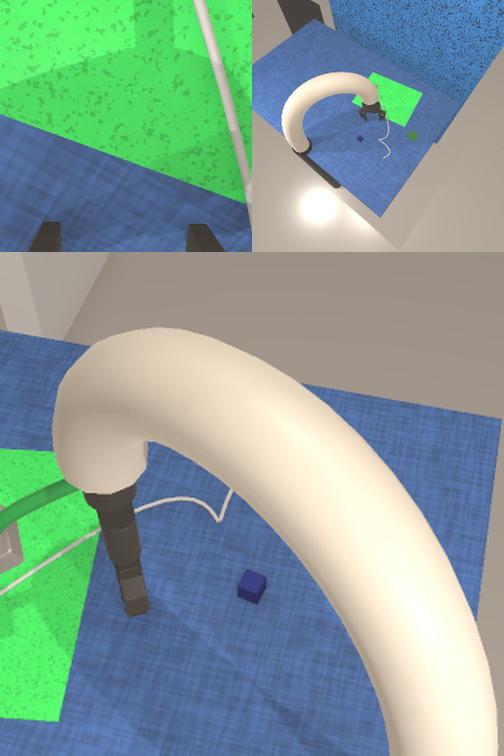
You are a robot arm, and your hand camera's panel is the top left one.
Depth estimate for pixel (227, 210), please. [cm] Reply in plain English.
Answer: That's 14.9 centimetres.
Range to pixel (223, 198), in cm? Reply in plain English.
Answer: I'd estimate 14.7 centimetres.
How far off is pixel (188, 40) from whoever took this picture, in cm? Reply in plain English.
Answer: Roughly 12.1 centimetres from the viewpoint.
Find the depth of pixel (243, 126). [cm] Reply in plain English.
Answer: Estimated at 13.5 centimetres.
need distance pixel (243, 126) to pixel (223, 198)
[cm] Reply in plain English.
Answer: They're about 4.1 centimetres apart.
Estimate how far pixel (227, 210) lies from pixel (188, 40) in the physical scene. [cm] Reply in plain English.
Answer: Roughly 9.2 centimetres.
